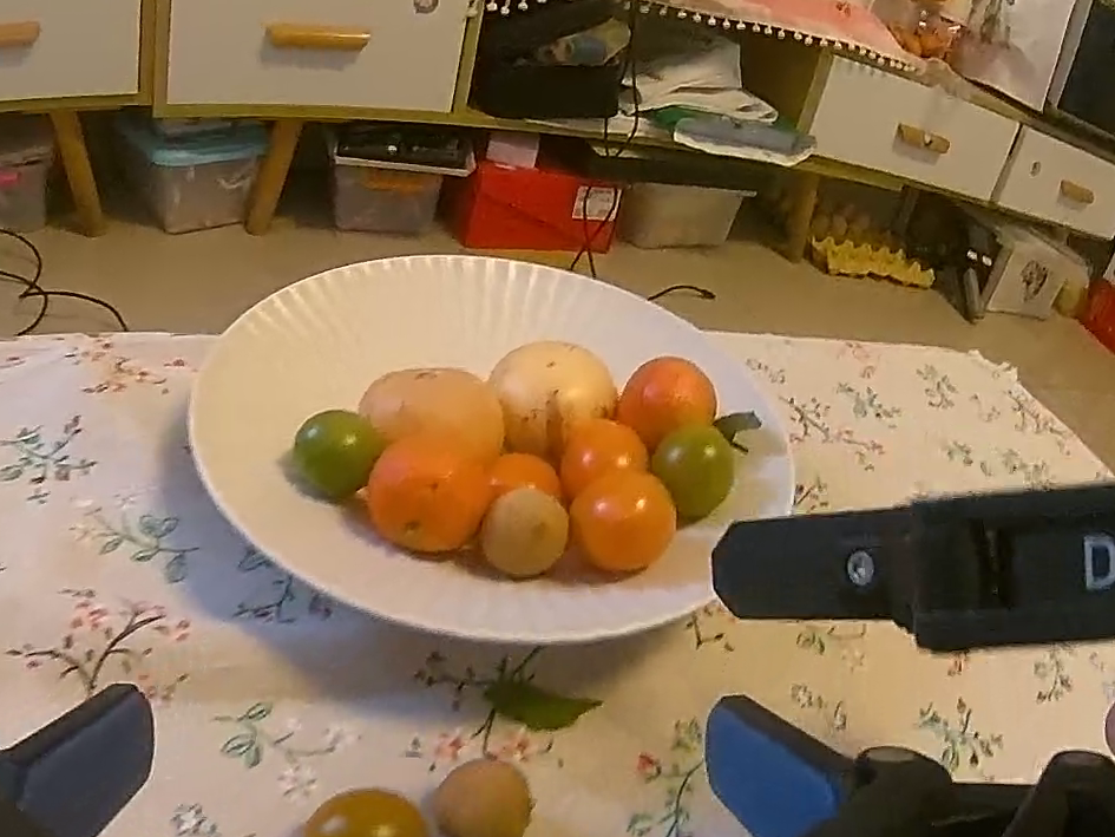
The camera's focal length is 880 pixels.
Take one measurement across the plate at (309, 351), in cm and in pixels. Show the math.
Actual size: about 20.4 cm
Opposite edges: (191, 399), (791, 501)
Size in the image = sqrt((791 - 191)^2 + (501 - 399)^2) = 609 px
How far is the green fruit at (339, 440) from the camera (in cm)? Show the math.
Actual size: about 2.7 cm
Opposite edges: (314, 488), (354, 413)
Size in the image = sqrt((354 - 314)^2 + (488 - 413)^2) = 85 px
Distance from the camera = focal length * actual size / size in the image = 880 * 2.7 / 85 = 28.0 cm
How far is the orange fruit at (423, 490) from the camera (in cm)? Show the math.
Actual size: about 3.6 cm
Opposite edges: (373, 468), (483, 517)
Size in the image = sqrt((483 - 373)^2 + (517 - 468)^2) = 120 px
Distance from the camera = focal length * actual size / size in the image = 880 * 3.6 / 120 = 26.4 cm
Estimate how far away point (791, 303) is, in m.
1.234
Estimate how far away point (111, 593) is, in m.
0.258
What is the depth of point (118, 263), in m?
1.024
